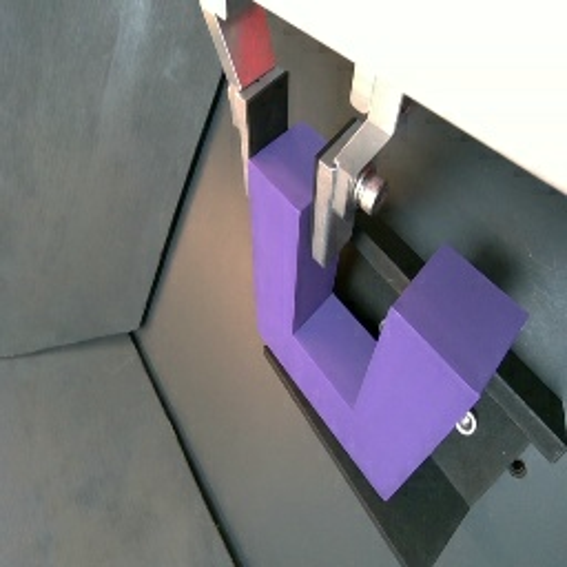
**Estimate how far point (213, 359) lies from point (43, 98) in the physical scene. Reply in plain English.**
Measured in 3D, the distance from point (43, 98) to point (213, 359) is 21.4 centimetres.

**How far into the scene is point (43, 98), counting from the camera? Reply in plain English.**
The distance between the camera and point (43, 98) comes out to 28.0 centimetres.

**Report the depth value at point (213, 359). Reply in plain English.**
Relative to the camera, point (213, 359) sits at a depth of 29.8 centimetres.

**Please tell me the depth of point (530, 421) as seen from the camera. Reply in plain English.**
The distance from the camera to point (530, 421) is 12.2 centimetres.

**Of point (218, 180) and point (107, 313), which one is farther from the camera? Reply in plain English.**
Between point (107, 313) and point (218, 180), the one lying at greater depth is point (107, 313).

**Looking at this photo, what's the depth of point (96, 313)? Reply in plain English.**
From the look of it, point (96, 313) is 35.2 centimetres from the camera.

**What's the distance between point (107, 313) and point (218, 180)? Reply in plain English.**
The Euclidean distance from point (107, 313) to point (218, 180) measures 16.5 centimetres.

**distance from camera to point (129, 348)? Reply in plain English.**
The distance between the camera and point (129, 348) comes out to 36.9 centimetres.

